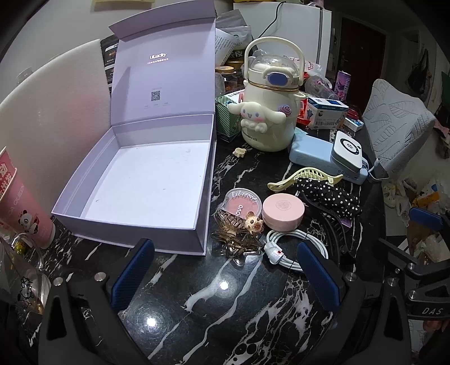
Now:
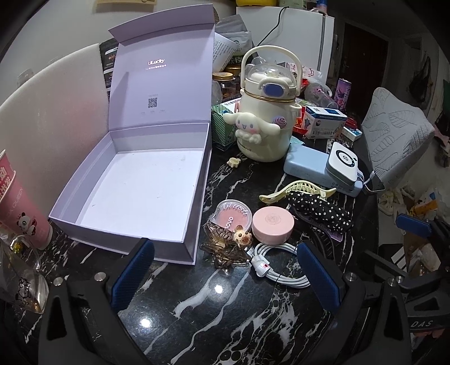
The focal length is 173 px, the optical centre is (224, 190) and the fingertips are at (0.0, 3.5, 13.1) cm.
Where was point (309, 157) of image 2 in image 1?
[314, 146]
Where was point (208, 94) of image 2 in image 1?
[211, 86]
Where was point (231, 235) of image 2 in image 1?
[242, 222]
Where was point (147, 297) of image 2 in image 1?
[156, 292]
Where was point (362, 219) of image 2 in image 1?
[369, 206]
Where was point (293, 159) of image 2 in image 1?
[299, 148]
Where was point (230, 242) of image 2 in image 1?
[241, 231]
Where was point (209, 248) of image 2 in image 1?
[221, 236]
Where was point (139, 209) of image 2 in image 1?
[146, 201]
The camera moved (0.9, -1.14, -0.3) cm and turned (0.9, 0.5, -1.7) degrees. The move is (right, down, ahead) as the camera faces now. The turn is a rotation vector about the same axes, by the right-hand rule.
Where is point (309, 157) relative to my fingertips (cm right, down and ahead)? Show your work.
Match in image 1: (314, 146)
Lens distortion: too large to triangulate
Depth ~ 27.2 cm
Right of the camera ~ 14.9 cm
Down from the camera ~ -5.6 cm
From the fingertips = (right, down, depth) - fingertips = (14.9, -5.6, 27.2) - (0.0, 3.5, 13.1) = (14.9, -9.1, 14.1) cm
If I closed now, would that point be between the fingertips? no
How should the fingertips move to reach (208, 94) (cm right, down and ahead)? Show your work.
Match in image 1: (211, 86)
Lens distortion: too large to triangulate
Depth ~ 27.0 cm
Right of the camera ~ -2.8 cm
Down from the camera ~ -16.9 cm
From the fingertips = (right, down, depth) - fingertips = (-2.8, -16.9, 27.0) - (0.0, 3.5, 13.1) = (-2.8, -20.4, 13.9) cm
If I closed now, would that point be between the fingertips? no
